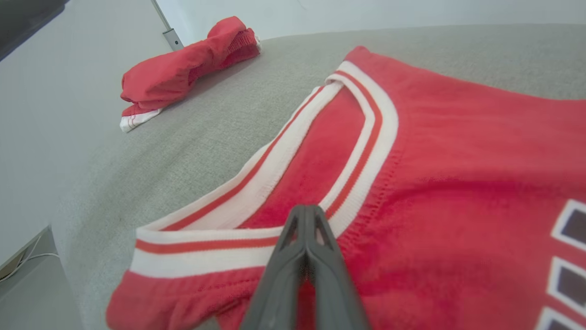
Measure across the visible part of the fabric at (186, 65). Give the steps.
True size ~ 18.1 cm
Endpoints: (128, 101), (249, 28)
Size in pixels = sqrt((249 - 128)**2 + (101 - 28)**2) = 141 px
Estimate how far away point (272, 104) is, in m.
0.226
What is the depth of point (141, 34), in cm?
81.8
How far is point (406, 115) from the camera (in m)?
0.120
